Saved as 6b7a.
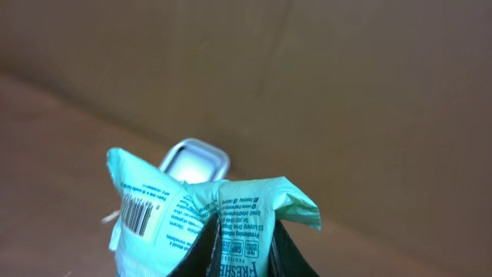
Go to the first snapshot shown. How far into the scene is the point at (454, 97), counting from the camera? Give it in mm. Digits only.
292
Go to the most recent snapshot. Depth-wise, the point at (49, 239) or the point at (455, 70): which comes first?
point at (455, 70)
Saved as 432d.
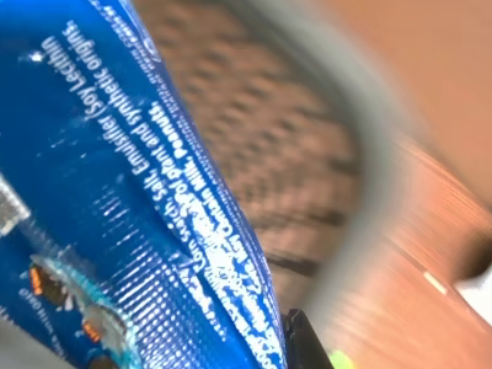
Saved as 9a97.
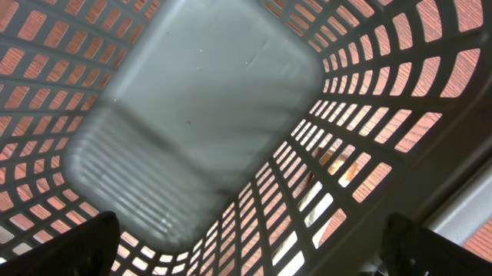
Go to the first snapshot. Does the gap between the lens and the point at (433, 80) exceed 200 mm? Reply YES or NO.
YES
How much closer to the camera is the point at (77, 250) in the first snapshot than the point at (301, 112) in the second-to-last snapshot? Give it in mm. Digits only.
231
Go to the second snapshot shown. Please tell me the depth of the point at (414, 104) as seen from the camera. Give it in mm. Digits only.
605
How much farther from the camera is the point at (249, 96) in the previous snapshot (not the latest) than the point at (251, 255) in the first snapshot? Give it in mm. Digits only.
457
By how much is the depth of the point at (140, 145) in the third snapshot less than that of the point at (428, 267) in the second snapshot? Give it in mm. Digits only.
233
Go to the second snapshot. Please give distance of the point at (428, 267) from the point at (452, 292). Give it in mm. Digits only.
56
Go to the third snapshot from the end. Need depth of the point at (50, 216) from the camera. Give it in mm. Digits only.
356
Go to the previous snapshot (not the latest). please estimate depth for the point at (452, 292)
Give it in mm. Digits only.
597
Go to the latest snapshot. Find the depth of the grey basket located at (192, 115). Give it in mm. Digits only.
349
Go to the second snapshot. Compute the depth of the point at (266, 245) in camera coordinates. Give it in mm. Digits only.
497
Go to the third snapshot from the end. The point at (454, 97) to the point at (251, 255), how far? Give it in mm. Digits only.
337
